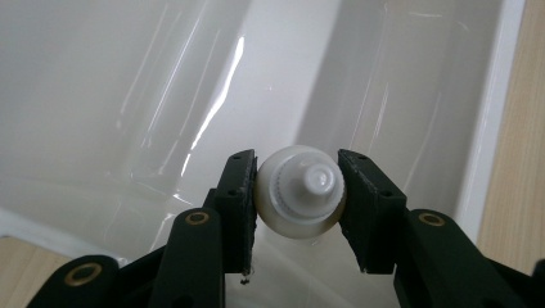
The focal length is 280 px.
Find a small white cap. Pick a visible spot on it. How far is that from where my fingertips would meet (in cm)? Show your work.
Where the fingertips would meet: pixel (296, 172), depth ≈ 11.4 cm
Small white cap: pixel (300, 191), depth ≈ 8.1 cm
Ahead = object depth − fingertip depth = 8.1 − 11.4 = -3.3 cm
Right of the fingertips ≈ -0.2 cm
Down from the fingertips ≈ 0.3 cm
Distance = √(ahead² + right² + down²) = √((-3.3)² + (-0.2)² + 0.3²) = 3.3 cm
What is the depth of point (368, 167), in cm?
9.0
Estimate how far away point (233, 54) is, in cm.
22.8
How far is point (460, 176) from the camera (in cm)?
21.0
